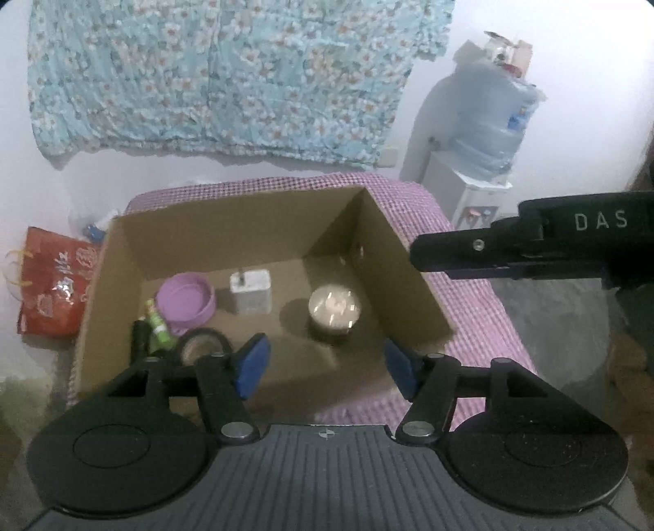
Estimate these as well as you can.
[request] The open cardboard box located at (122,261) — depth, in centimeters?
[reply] Its depth is about 28.5 cm.
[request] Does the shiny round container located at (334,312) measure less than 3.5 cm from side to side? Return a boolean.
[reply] false
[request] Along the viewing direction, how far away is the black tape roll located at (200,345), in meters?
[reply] Estimated at 0.300 m.
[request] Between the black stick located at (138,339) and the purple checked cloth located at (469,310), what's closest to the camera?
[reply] The black stick is in front.
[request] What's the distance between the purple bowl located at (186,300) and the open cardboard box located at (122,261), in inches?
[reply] Somewhere around 3.5 in.
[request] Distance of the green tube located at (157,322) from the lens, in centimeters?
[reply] The depth is 30.0 cm.
